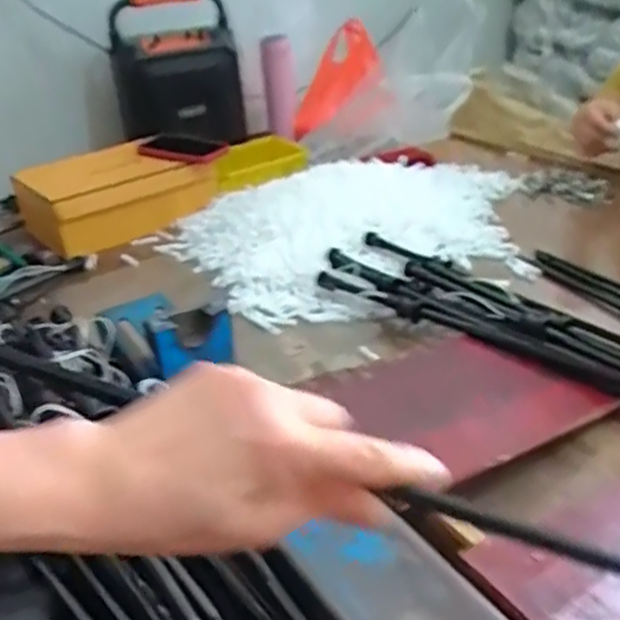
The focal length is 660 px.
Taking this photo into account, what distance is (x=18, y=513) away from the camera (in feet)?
0.80

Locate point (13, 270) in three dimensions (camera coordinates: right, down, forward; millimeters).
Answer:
(-420, -56, 940)

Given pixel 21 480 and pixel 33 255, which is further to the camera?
pixel 33 255

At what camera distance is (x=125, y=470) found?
25.1 cm

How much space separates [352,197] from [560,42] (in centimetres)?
95.7

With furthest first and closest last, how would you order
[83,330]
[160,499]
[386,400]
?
1. [83,330]
2. [386,400]
3. [160,499]

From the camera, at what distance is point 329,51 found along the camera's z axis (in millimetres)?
1334

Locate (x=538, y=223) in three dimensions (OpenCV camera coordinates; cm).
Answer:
(37.2, -14.0, 108.1)

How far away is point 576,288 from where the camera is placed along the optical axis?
0.84 meters

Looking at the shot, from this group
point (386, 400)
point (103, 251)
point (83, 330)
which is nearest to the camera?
point (386, 400)

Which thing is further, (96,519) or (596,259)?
(596,259)

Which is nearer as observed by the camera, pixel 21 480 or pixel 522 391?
pixel 21 480

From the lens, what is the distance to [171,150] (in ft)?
3.60

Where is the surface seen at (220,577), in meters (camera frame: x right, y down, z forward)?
(-0.056, 0.166, 0.411)

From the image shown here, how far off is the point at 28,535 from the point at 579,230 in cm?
98.4

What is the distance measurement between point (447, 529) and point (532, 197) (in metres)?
0.78

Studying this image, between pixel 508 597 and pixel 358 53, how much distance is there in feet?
3.77

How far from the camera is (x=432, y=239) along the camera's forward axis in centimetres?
95.2

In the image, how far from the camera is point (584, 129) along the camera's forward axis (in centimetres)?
93.0

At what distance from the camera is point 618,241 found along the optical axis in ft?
3.20

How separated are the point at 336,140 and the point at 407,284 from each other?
519mm

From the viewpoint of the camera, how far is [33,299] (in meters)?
0.92

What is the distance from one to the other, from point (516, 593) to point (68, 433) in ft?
0.93
